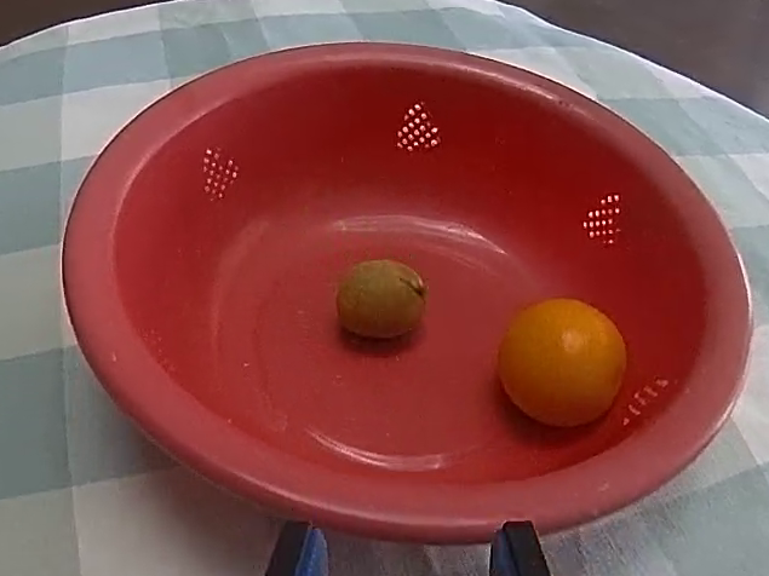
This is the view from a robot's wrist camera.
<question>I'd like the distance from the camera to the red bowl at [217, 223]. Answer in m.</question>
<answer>0.250 metres</answer>
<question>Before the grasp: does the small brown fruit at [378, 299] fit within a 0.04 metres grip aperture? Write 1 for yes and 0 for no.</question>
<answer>1</answer>
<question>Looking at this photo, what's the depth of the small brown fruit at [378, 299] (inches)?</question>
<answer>9.4 inches</answer>
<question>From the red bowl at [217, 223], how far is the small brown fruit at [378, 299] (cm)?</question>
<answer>6.3 centimetres</answer>
